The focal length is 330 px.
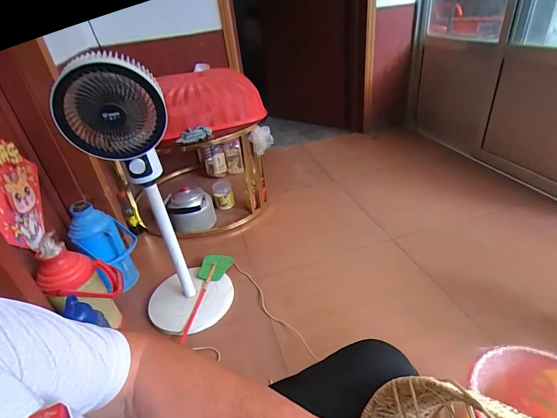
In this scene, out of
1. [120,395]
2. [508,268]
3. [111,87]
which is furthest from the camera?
[508,268]

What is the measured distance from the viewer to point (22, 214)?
95.7 cm

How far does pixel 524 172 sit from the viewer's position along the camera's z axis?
161.3 centimetres

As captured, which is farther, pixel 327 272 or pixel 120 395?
pixel 327 272

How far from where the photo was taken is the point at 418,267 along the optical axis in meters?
1.24

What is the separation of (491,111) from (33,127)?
2.08m

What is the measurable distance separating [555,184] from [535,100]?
38.9 centimetres

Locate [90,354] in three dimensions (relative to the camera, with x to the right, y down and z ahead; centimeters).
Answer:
(-16.7, 12.9, 29.3)

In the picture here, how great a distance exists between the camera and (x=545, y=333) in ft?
3.22

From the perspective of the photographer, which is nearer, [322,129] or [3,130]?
[3,130]

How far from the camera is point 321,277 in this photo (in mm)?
1245

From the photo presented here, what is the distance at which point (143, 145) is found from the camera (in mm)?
746

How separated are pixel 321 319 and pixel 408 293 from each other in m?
0.33

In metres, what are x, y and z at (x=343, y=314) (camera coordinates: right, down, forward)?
(0.221, 0.356, 1.117)

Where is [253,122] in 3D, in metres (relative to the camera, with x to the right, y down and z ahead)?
(-0.100, -0.354, 1.348)

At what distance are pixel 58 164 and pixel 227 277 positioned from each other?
0.70 meters

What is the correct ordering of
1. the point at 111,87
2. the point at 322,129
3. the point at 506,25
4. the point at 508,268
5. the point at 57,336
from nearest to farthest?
the point at 57,336 → the point at 111,87 → the point at 508,268 → the point at 506,25 → the point at 322,129

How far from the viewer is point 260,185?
1622 mm

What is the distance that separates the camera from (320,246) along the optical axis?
4.391ft

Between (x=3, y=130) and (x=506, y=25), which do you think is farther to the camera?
(x=506, y=25)

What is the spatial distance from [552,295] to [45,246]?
4.972 feet

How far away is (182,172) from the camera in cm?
186.4

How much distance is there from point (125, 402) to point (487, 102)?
6.926 feet
